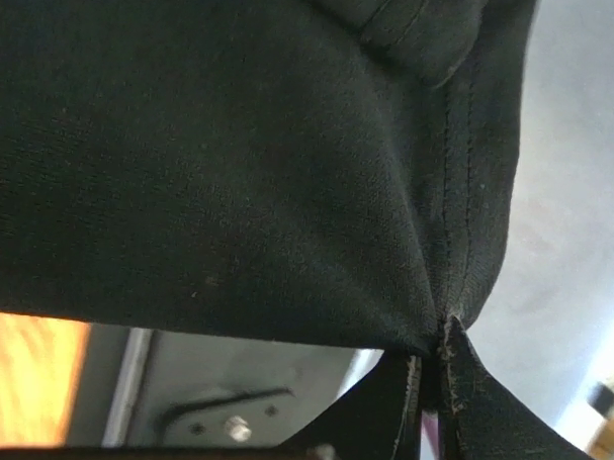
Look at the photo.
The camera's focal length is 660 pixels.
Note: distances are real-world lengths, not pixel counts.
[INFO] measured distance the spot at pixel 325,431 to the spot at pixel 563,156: 33.4 cm
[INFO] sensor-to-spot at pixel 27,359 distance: 26.1 cm
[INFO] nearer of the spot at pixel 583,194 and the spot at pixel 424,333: the spot at pixel 424,333
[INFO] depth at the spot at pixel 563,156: 37.4 cm
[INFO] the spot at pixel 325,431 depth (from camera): 8.5 cm
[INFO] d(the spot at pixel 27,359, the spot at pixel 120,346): 3.4 cm
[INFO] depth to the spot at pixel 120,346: 28.2 cm
